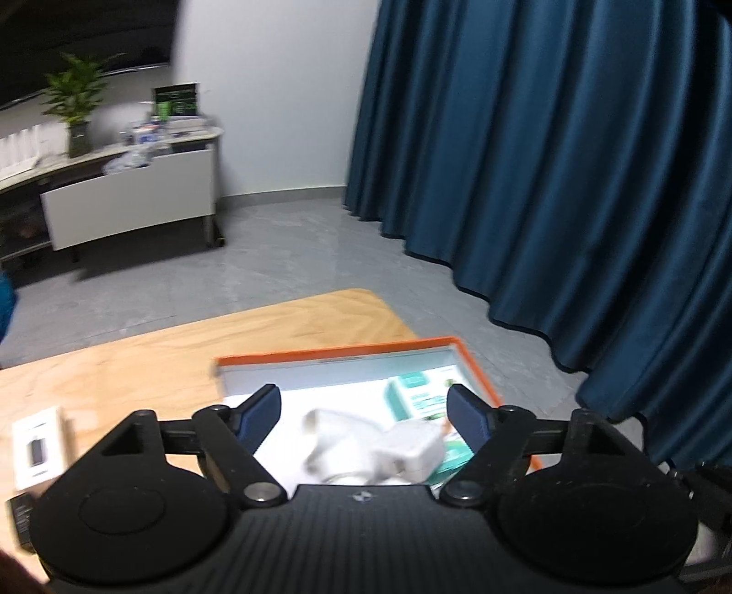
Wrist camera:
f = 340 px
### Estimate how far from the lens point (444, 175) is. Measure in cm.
Around 115.0 centimetres

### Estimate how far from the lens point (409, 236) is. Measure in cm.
Around 133.4 centimetres

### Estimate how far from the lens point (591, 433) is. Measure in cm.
Around 7.7 centimetres

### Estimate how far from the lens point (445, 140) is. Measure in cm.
Around 107.8 centimetres

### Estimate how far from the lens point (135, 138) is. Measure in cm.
Around 86.0 centimetres

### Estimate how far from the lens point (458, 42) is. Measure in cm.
Around 86.2 centimetres

